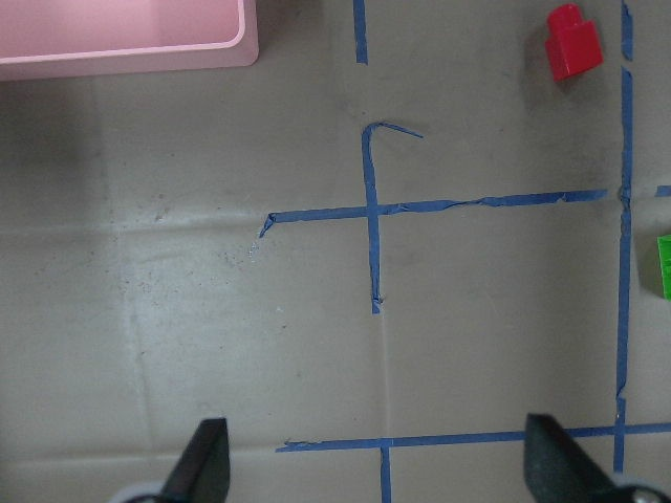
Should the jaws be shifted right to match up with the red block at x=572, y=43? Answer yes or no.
yes
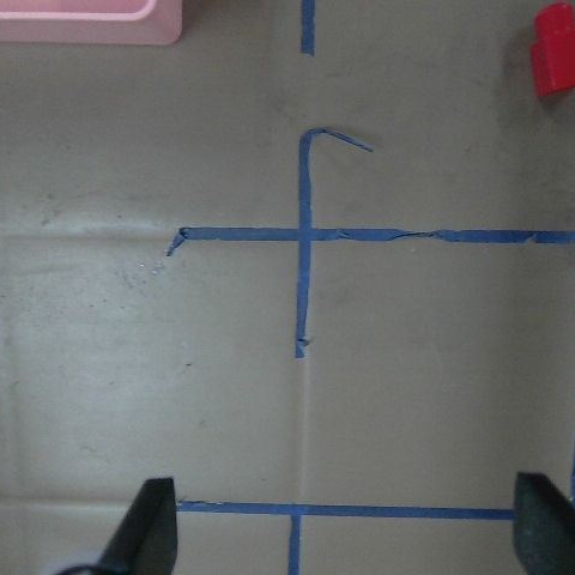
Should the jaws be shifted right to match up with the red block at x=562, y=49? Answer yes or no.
yes
